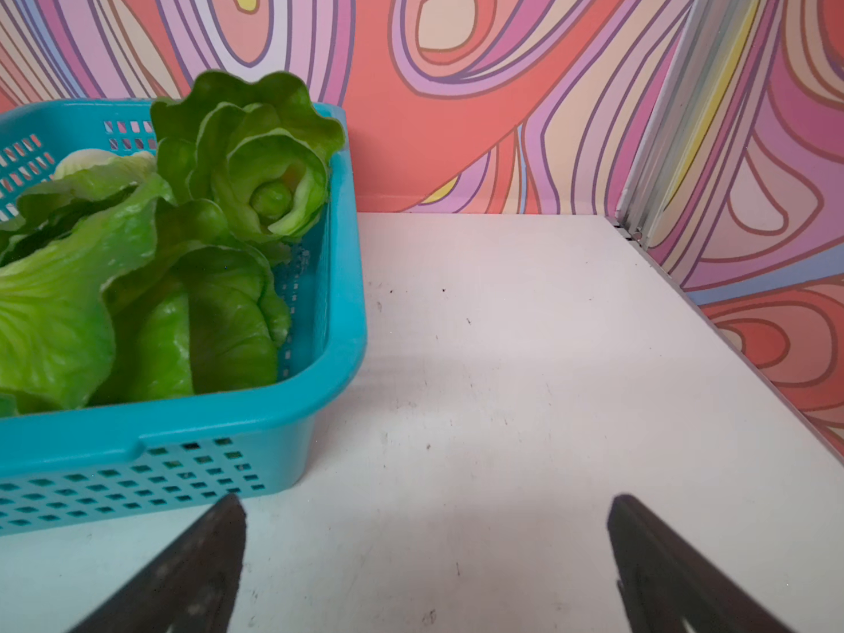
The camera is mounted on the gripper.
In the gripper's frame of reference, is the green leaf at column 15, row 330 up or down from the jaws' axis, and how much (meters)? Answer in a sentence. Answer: Moving 0.014 metres up aligns it.
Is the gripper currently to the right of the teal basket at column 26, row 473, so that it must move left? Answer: Yes.
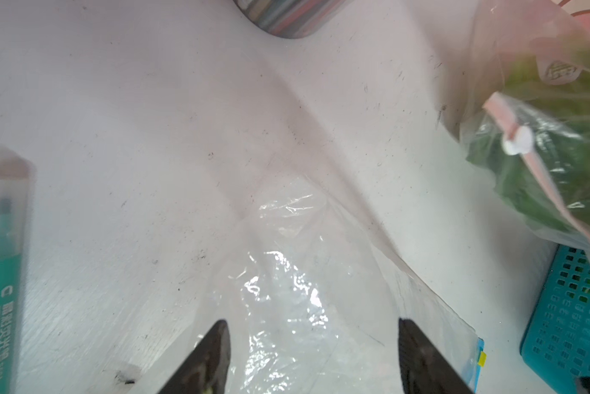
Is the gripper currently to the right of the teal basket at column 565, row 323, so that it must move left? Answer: No.
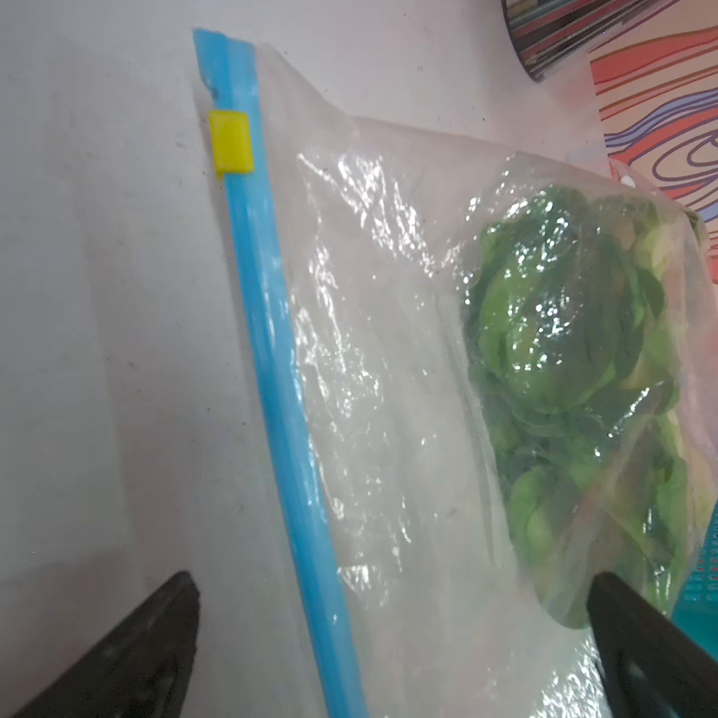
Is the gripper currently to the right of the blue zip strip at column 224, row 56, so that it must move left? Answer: Yes.
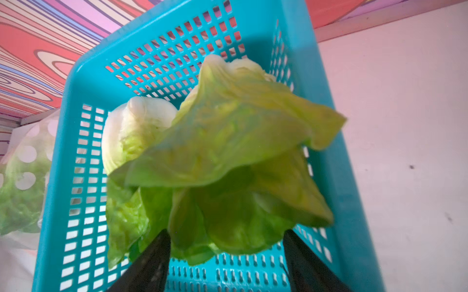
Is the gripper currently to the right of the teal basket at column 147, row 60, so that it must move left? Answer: Yes.
